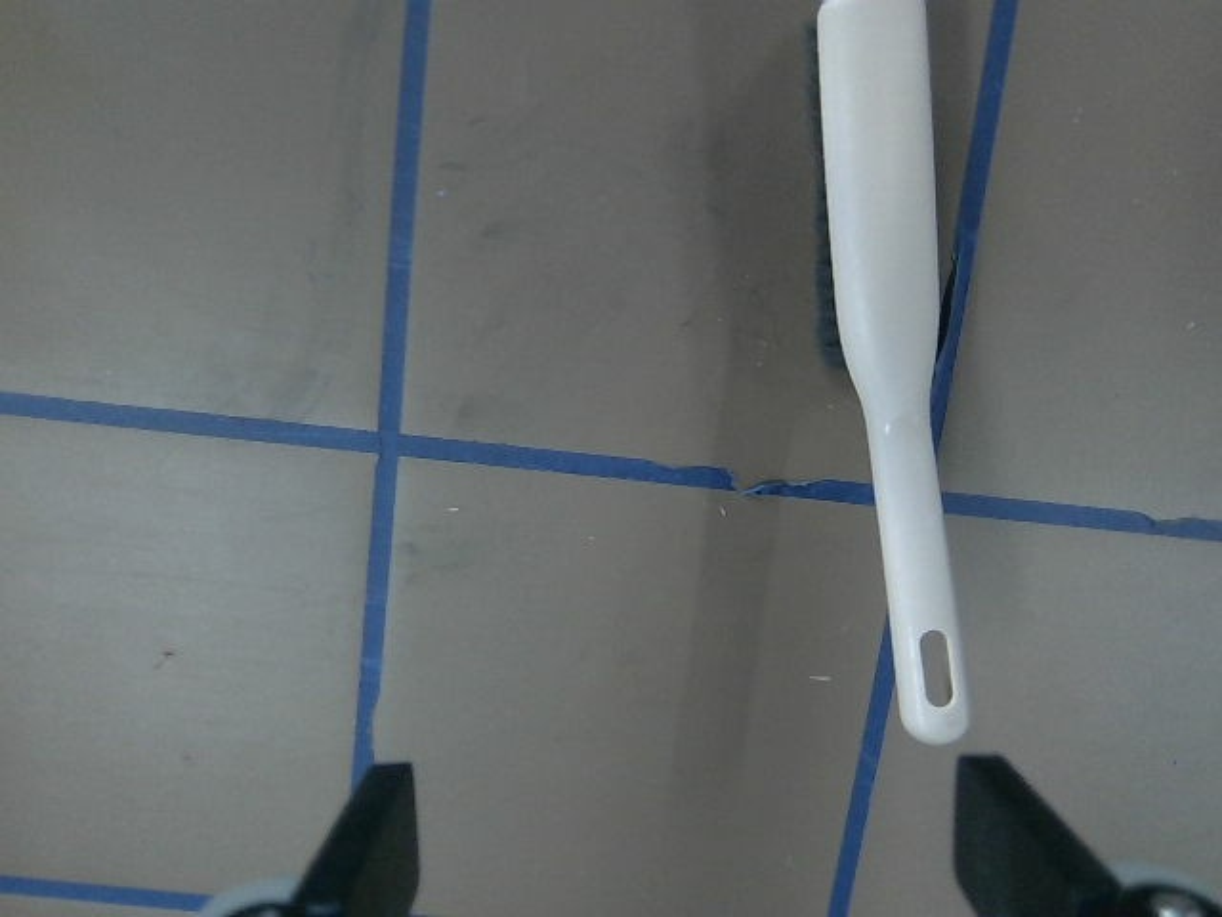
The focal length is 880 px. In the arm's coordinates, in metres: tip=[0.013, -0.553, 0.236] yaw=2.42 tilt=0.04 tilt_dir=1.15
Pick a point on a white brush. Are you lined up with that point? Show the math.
White brush: pixel (871, 39)
Where the gripper would land: (636, 516)
Error right in the image: about 0.082 m
Error up in the image: about 0.182 m
Image right, in the arm's axes = (cos(yaw), sin(yaw)) = (cos(2.42), sin(2.42)) = (-0.751, 0.661)
Image up, in the arm's axes = (-sin(yaw), cos(yaw)) = (-0.661, -0.751)
Move = error right * image right + error up * image up = 0.082 * (-0.751, 0.661) + 0.182 * (-0.661, -0.751) = (-0.182, -0.082) m
Target = tip + move = (0.013, -0.553) + (-0.182, -0.082) = (-0.169, -0.635) m
Length of the move = sqrt((-0.182)^2 + (-0.082)^2) = 0.200 m
Lined up (within 0.02 m)? 0.200 >= 0.02, so no
